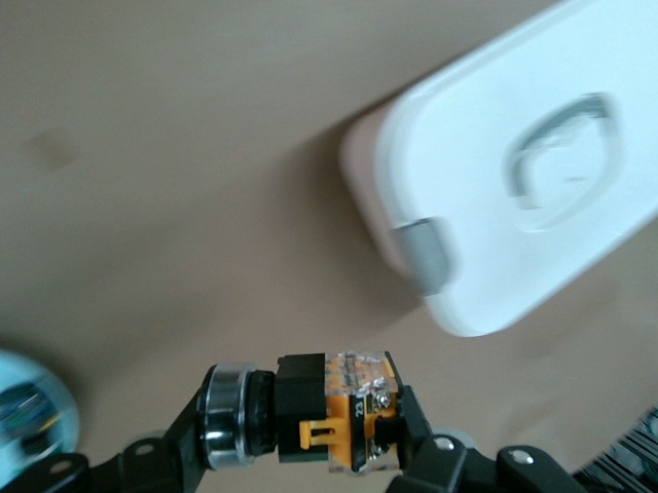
Along the viewing direction, how far away is the surface at <198, 44>? (in cm) Digits only.
35.5

distance the orange switch @ <329, 412> and the surface at <243, 144>
(in cm) Digits only. If it isn't there, say not visible.
31.9

